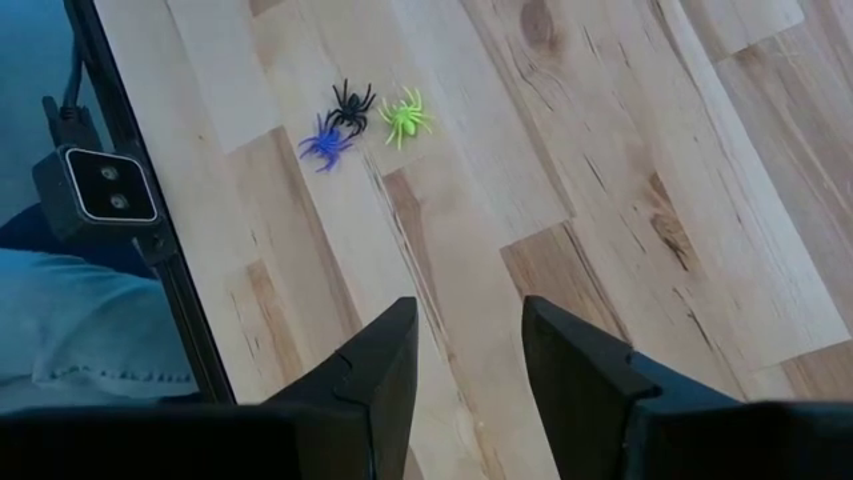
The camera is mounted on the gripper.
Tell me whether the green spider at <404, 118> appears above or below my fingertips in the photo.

above

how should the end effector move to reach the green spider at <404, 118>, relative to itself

left 2.8cm, up 3.4cm, forward 15.7cm

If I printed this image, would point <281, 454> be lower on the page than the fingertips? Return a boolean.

true

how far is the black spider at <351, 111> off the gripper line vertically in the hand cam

up 3.7cm

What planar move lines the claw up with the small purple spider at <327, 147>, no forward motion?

left 7.4cm, up 1.7cm

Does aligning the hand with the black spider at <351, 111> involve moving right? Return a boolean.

false

